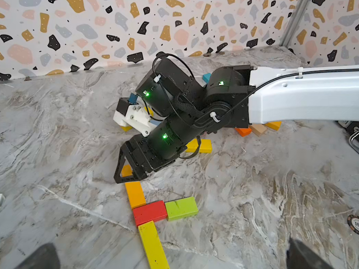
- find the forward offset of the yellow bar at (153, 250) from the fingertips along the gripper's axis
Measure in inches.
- The yellow bar at (153, 250): 7.6 in.
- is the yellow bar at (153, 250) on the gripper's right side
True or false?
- false
